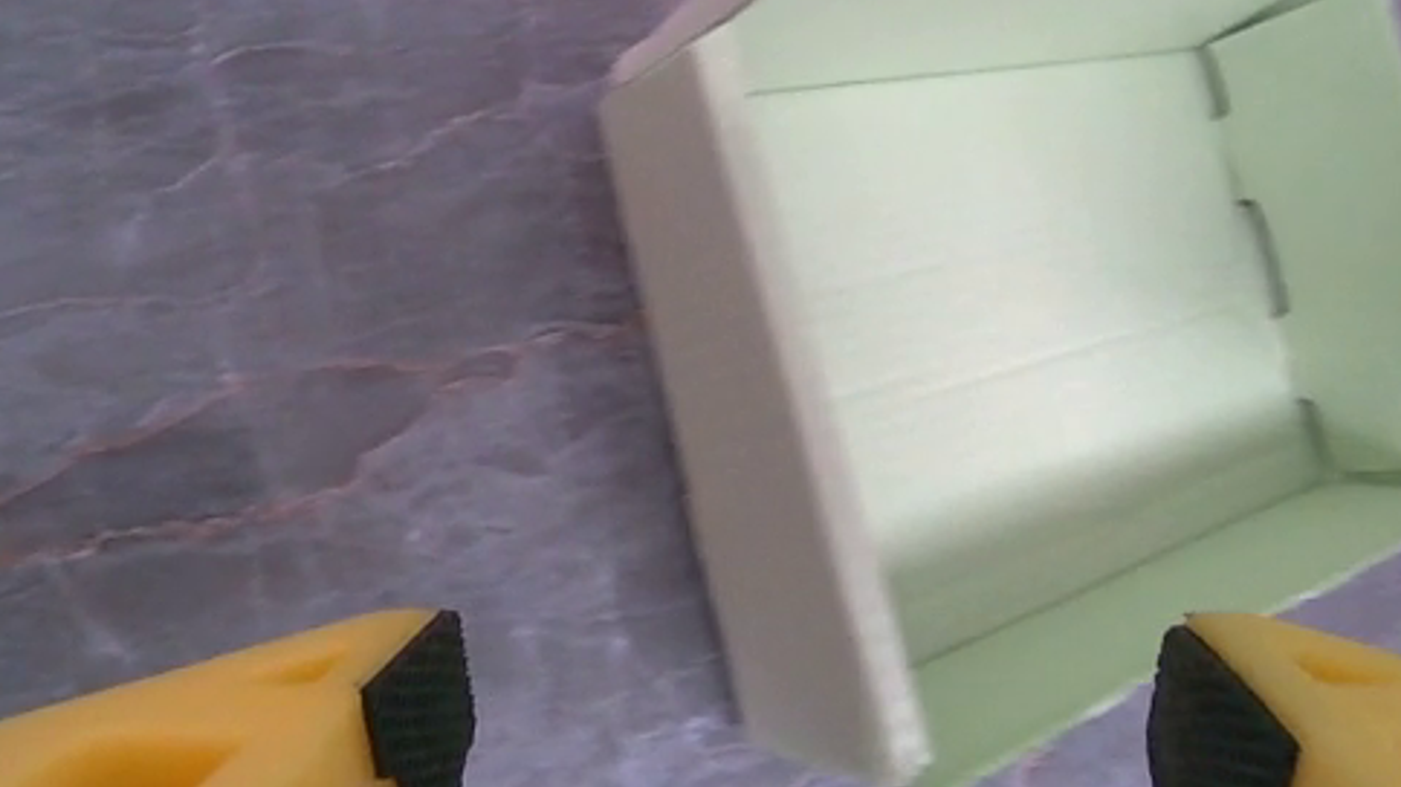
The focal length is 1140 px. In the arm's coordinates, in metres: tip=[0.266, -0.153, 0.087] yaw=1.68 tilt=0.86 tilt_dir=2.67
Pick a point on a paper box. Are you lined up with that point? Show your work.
Paper box: at (1043, 299)
Where the gripper would land if lowered vertically: (520, 609)
Offset right in the image ≈ 0.096 m
Offset up in the image ≈ 0.052 m
Image right, in the arm's axes = (cos(yaw), sin(yaw)) = (cos(1.68), sin(1.68)) = (-0.109, 0.994)
Image up, in the arm's axes = (-sin(yaw), cos(yaw)) = (-0.994, -0.109)
Move = offset right × image right + offset up × image up = 0.096 × (-0.109, 0.994) + 0.052 × (-0.994, -0.109) = (-0.062, 0.090) m
Goal = tip + move = (0.266, -0.153) + (-0.062, 0.090) = (0.204, -0.063) m
Length of the move = √((-0.062)² + 0.090²) = 0.109 m
Lined up (within 0.02 m)? 0.109 ≥ 0.02, so no
